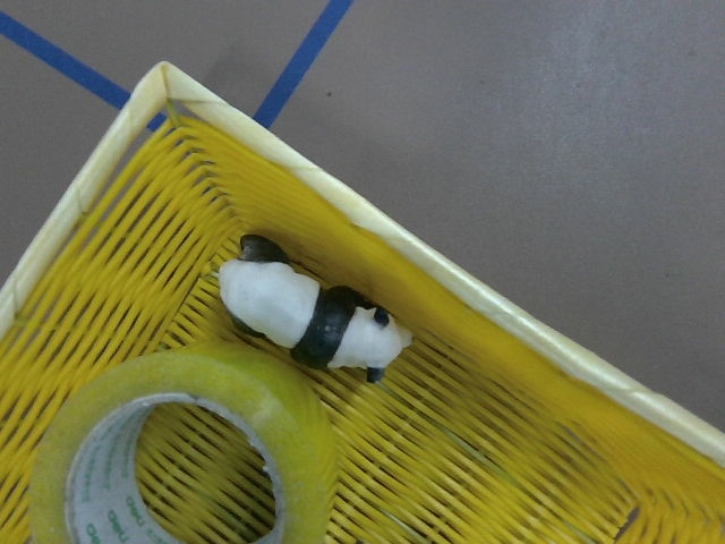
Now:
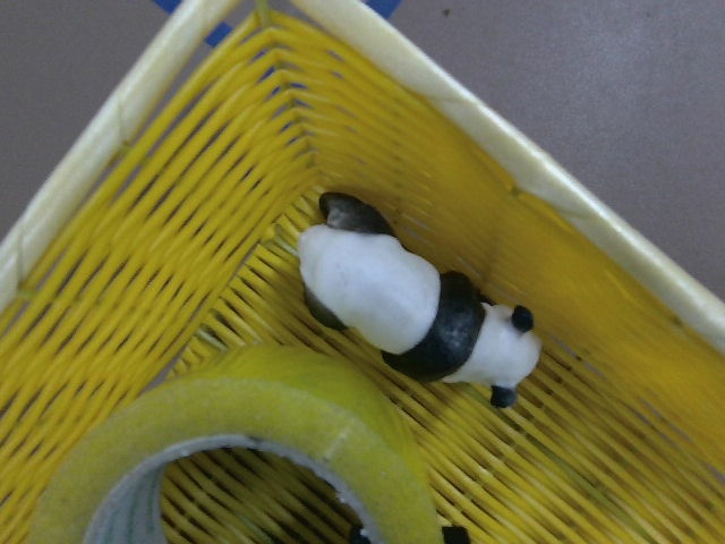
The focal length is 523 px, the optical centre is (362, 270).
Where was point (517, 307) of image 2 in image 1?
[378, 307]
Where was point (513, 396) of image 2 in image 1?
[382, 374]
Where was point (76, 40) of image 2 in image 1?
[62, 138]
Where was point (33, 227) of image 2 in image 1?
[24, 275]
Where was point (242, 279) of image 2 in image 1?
[189, 305]
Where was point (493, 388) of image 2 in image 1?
[368, 369]
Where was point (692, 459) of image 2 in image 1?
[550, 422]
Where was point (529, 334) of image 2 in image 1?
[391, 328]
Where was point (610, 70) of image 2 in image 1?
[461, 122]
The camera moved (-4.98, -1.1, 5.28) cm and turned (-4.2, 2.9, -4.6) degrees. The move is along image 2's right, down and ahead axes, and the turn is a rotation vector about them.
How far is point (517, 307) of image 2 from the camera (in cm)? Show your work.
Same point in image 1: (378, 307)
Lens distortion: small
Corrected for the turn = (378, 307) rotated by (4.2, -2.9, 4.6) degrees = (350, 269)
Shift in x = 350 - 517 = -167 px
Pixels from centre = 350 - 362 = -12 px
Depth = (focal length × move right - pixels from centre × move ahead) / shift = (523 × (-4.98) - (-12) × 5.28) / (-167) = (-2604.54 - (-63.36)) / (-167) = -2541.18 / (-167) = 15.2 cm
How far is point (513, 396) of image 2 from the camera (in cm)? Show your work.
Same point in image 1: (382, 374)
Lens distortion: small
Corrected for the turn = (382, 374) rotated by (4.2, -2.9, 4.6) degrees = (349, 335)
Shift in x = 349 - 513 = -164 px
Pixels from centre = 349 - 362 = -13 px
Depth = (focal length × move right - pixels from centre × move ahead) / shift = (523 × (-4.98) - (-13) × 5.28) / (-164) = (-2604.54 - (-68.64)) / (-164) = -2535.9 / (-164) = 15.5 cm
